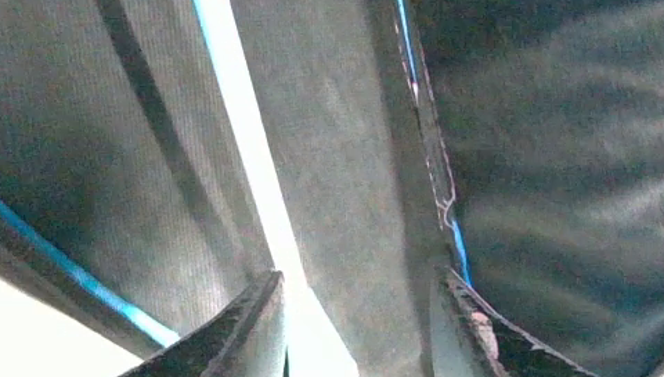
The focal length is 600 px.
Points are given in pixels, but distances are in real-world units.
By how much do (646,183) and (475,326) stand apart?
0.096 m

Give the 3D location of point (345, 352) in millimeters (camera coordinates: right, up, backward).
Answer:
(6, -70, -253)

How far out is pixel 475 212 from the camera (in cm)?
25.3

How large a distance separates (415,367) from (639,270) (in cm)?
14.3

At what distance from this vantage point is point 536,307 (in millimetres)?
243

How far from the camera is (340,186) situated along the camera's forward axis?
0.755 feet

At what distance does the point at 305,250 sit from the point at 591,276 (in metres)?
0.104

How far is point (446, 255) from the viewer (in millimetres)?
288

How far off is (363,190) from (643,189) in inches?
4.22

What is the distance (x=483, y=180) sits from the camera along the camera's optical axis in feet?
0.778

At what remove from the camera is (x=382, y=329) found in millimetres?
274

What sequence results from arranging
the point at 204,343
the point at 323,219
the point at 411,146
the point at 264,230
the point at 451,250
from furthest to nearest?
1. the point at 451,250
2. the point at 411,146
3. the point at 323,219
4. the point at 264,230
5. the point at 204,343

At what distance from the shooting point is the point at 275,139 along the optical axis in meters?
0.199

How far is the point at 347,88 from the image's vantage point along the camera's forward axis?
22.0 centimetres

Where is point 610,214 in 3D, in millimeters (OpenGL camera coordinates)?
(88, -8, -182)

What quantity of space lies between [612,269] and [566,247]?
0.062ft

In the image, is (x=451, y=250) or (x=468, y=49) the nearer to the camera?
(x=468, y=49)

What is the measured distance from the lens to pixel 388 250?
262mm

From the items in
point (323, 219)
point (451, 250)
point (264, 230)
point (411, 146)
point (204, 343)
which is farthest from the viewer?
point (451, 250)

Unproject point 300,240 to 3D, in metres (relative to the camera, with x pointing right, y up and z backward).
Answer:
(-0.011, -0.019, -0.221)

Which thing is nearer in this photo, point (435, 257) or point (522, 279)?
point (522, 279)

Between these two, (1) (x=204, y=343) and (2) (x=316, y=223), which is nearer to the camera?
(1) (x=204, y=343)

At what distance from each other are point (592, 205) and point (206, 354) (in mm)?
143
